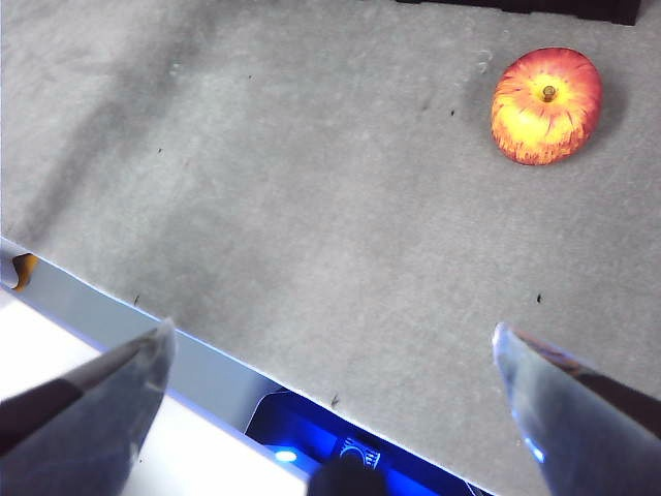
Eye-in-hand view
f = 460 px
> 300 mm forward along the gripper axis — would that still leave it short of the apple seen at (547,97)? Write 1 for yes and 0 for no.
0
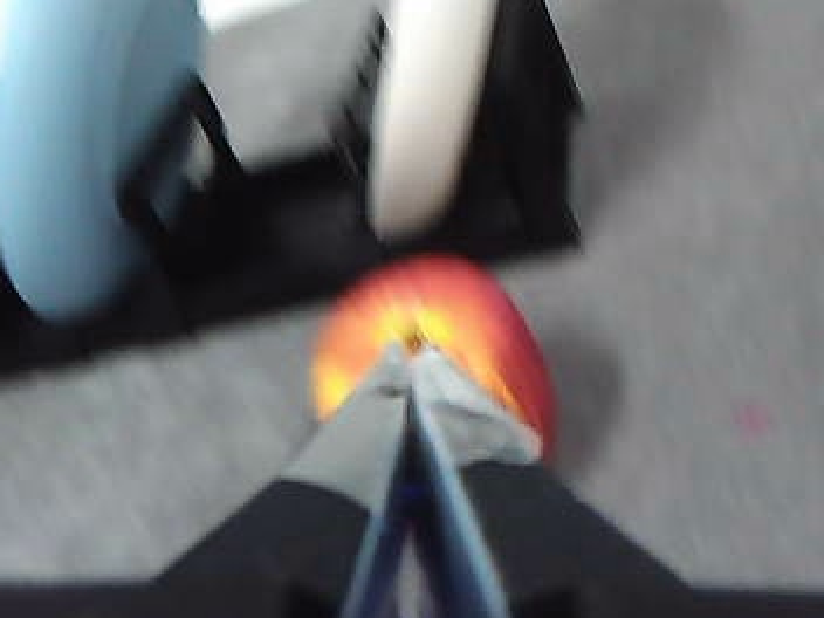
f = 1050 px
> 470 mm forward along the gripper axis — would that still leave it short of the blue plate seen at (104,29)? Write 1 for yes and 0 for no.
0
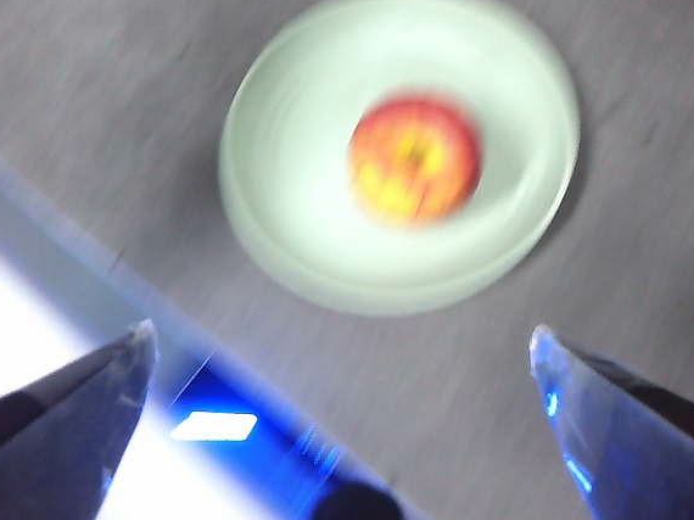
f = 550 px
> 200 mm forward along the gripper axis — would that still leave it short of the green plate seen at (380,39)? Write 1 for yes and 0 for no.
1
